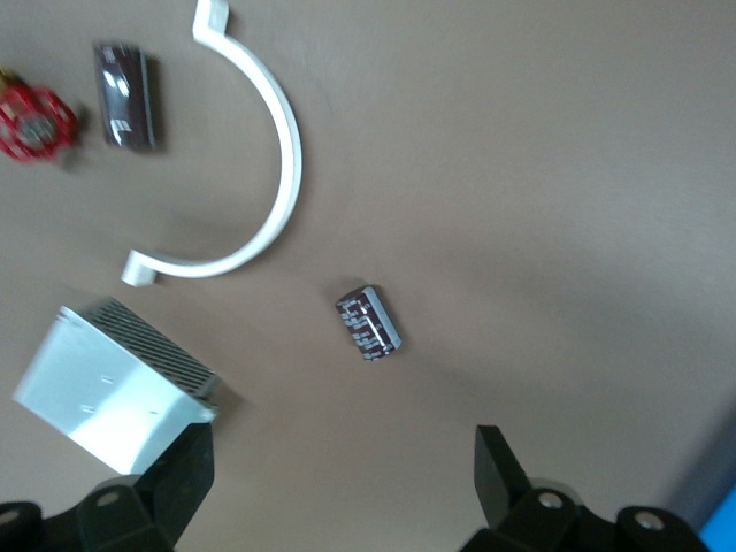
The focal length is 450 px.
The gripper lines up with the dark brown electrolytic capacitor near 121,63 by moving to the left.
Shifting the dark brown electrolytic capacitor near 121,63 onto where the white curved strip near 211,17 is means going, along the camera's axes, 6.2 centimeters right, 2.2 centimeters up and 1.3 centimeters back.
